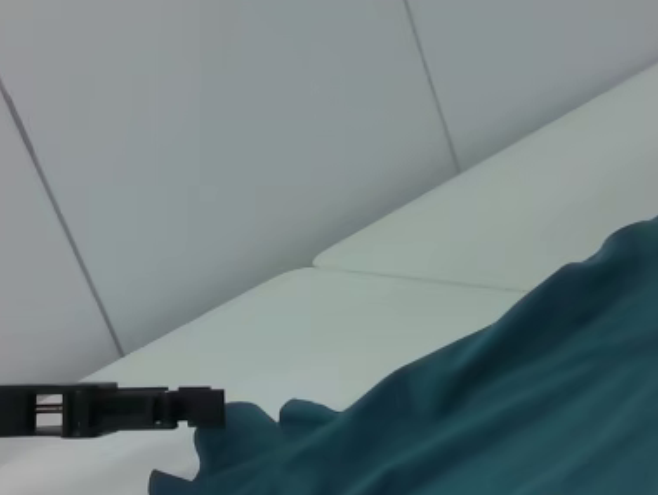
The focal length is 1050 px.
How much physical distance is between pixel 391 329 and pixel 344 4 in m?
0.40

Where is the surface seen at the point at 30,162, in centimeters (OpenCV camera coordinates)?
(-24.3, -6.9, 85.8)

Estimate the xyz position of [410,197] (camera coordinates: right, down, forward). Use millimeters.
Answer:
(80, -50, 1035)

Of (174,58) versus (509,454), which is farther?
(174,58)

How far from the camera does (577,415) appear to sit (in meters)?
0.50

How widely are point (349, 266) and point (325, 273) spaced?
2.1 centimetres

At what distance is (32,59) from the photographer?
2.785ft

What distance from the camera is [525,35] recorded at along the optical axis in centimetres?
108.1

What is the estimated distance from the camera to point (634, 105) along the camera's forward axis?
1.03 metres

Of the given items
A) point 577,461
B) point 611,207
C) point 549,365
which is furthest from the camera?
point 611,207

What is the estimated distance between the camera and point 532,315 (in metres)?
0.59

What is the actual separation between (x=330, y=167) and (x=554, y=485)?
0.58m

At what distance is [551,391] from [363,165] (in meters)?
0.51

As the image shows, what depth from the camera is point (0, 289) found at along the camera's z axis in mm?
855

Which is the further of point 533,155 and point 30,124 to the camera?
point 533,155

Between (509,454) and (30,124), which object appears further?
(30,124)

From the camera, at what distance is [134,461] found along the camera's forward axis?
64.9 cm

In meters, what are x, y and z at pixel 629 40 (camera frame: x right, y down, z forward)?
(0.323, -0.222, 1.146)

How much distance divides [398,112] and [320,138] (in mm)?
89

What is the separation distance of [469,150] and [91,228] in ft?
1.29

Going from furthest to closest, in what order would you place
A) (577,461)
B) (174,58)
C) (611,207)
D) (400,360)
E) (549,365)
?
(174,58)
(611,207)
(400,360)
(549,365)
(577,461)

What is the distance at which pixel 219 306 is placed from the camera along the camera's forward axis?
2.961 feet

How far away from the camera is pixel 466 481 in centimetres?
47.0
